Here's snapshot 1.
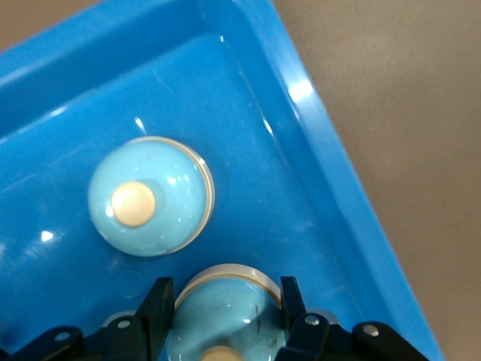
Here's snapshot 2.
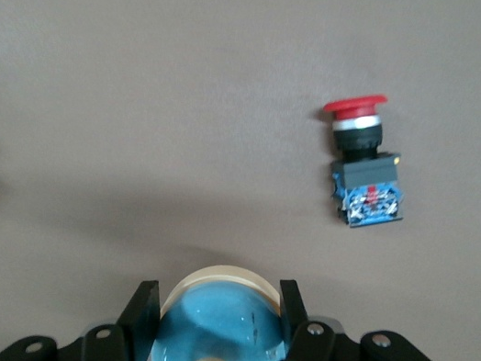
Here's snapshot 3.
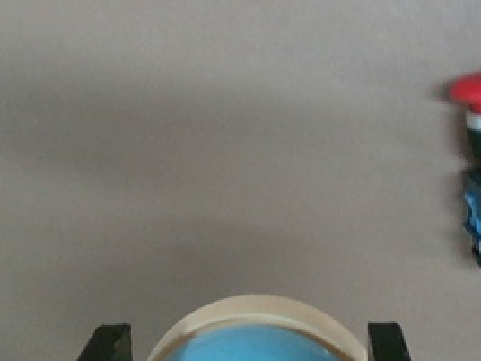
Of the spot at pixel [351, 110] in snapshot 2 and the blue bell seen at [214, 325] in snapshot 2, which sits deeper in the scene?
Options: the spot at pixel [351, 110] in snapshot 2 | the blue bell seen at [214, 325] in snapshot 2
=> the spot at pixel [351, 110] in snapshot 2
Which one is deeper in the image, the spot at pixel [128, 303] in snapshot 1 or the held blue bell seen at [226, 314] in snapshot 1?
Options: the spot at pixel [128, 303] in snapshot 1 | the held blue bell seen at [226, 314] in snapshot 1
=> the spot at pixel [128, 303] in snapshot 1
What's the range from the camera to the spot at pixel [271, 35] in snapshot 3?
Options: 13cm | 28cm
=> 28cm
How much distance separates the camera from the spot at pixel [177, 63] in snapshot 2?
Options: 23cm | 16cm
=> 23cm
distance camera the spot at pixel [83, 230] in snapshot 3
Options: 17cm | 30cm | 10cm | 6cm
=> 30cm
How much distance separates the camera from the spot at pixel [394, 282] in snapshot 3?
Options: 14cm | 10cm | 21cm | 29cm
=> 29cm
